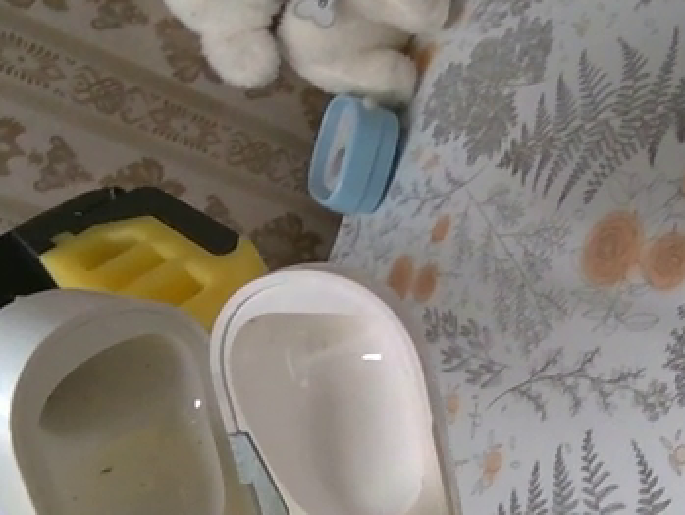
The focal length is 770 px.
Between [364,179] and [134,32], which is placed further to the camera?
[134,32]

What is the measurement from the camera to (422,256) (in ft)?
1.795

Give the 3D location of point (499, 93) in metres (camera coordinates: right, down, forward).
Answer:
(0.107, -0.112, 0.523)

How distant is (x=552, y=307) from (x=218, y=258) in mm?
294

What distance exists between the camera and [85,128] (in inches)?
26.97

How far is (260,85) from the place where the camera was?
2.193 feet

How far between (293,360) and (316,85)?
61.4 centimetres

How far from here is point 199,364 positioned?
10.4 cm

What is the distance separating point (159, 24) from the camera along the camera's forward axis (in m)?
0.696

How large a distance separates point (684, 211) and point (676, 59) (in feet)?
0.289

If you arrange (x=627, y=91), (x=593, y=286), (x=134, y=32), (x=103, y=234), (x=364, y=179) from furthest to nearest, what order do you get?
(x=134, y=32) → (x=364, y=179) → (x=627, y=91) → (x=593, y=286) → (x=103, y=234)

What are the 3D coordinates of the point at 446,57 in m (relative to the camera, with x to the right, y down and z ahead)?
(0.083, -0.157, 0.616)

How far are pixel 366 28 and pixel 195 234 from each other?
526 mm

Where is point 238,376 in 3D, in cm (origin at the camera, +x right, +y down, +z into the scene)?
(-1.3, 1.5, 9.7)

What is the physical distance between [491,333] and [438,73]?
261 mm

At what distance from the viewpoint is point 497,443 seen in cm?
40.3

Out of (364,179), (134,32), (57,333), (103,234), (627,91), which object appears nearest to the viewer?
(57,333)

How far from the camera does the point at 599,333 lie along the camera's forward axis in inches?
14.22

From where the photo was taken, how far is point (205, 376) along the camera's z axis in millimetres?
105

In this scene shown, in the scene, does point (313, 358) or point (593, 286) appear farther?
point (593, 286)

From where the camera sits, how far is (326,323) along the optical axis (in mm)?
89
